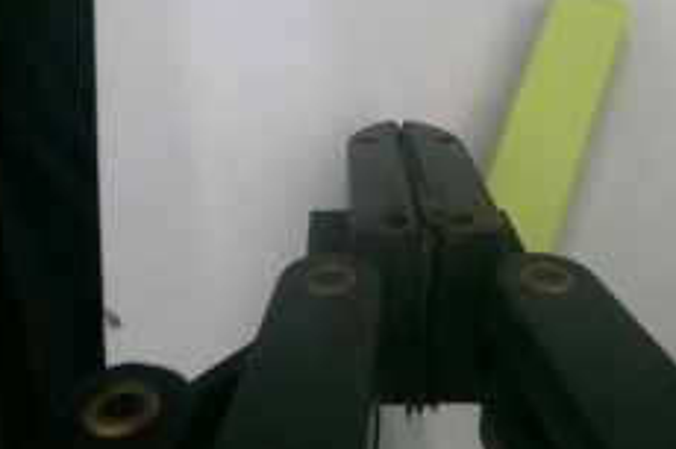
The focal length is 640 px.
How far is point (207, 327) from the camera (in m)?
0.11
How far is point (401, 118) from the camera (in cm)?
11.8
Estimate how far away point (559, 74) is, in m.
0.11
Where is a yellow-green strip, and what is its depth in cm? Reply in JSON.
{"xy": [545, 136], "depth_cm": 10.8}
